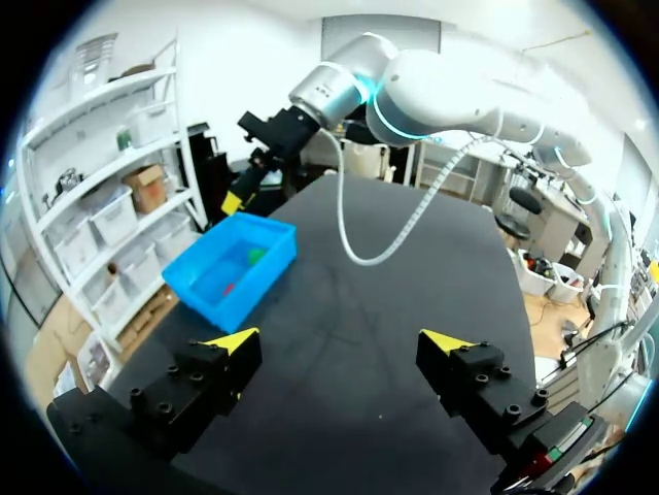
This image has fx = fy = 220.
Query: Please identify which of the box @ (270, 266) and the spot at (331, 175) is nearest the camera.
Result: The box @ (270, 266).
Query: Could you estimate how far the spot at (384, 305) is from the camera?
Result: About 35.9 cm.
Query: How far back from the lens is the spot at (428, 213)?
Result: About 63.5 cm.
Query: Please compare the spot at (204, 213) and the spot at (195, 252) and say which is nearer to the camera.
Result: The spot at (195, 252).
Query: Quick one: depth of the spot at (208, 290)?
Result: About 35.8 cm.
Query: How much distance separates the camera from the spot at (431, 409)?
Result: About 21.4 cm.
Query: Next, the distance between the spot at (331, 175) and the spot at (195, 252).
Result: About 63.8 cm.
